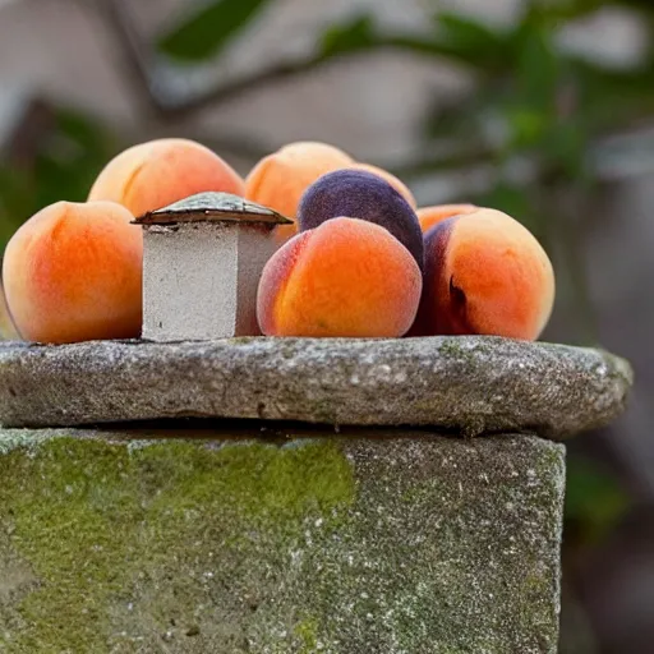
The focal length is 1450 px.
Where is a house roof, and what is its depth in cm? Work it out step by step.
Location: (212, 211)
Edges: (134, 220), (289, 219)
Size in pixels = sqrt((289 - 134)^2 + (220 - 219)^2) = 155 px
Physical size: about 6.5 cm
Distance from the camera = focal length * physical size / size in pixels = 1450 * 6.5 / 155 = 60.8 cm
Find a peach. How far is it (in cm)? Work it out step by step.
Location: (340, 284)
Edges: (258, 293), (420, 275)
Size in pixels = sqrt((420 - 258)^2 + (293 - 275)^2) = 163 px
Physical size: about 6.7 cm
Distance from the camera = focal length * physical size / size in pixels = 1450 * 6.7 / 163 = 59.6 cm
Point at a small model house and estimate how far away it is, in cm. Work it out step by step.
Location: (205, 267)
Edges: (170, 340), (236, 196)
Size in pixels = sqrt((236 - 170)^2 + (340 - 196)^2) = 158 px
Physical size: about 6.7 cm
Distance from the camera = focal length * physical size / size in pixels = 1450 * 6.7 / 158 = 61.5 cm
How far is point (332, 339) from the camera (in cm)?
57.8
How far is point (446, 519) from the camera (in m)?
0.593
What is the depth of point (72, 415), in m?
0.612
